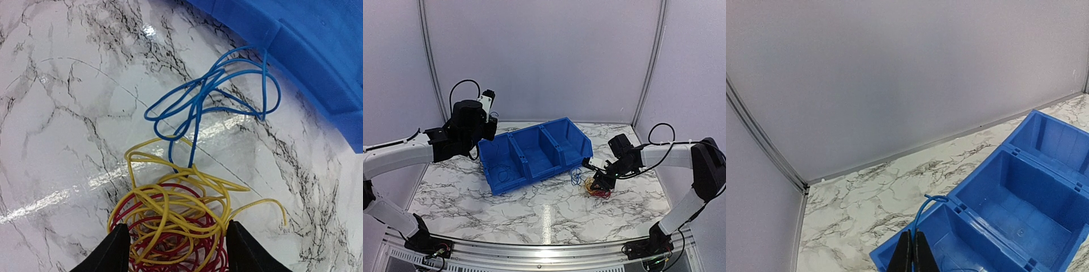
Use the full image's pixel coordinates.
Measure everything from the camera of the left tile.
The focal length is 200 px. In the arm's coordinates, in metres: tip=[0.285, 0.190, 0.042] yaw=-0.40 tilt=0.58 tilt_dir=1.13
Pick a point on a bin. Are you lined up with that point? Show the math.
Bin: at (317, 51)
Going straight down, the gripper lands at: (178, 227)
Gap right in the picture ≈ 0.079 m
Gap up in the picture ≈ 0.094 m
Picture right, in the arm's axes = (cos(yaw), sin(yaw)) = (cos(-0.40), sin(-0.40)) = (0.921, -0.389)
Picture up, in the arm's axes = (-sin(yaw), cos(yaw)) = (0.389, 0.921)
Move = gap right × picture right + gap up × picture up = 0.079 × (0.921, -0.389) + 0.094 × (0.389, 0.921) = (0.109, 0.056) m
Target = tip + move = (0.285, 0.190) + (0.109, 0.056) = (0.394, 0.246) m
Length of the move = √(0.109² + 0.056²) = 0.123 m
Lined up (within 0.02 m)? 0.123 ≥ 0.02, so no
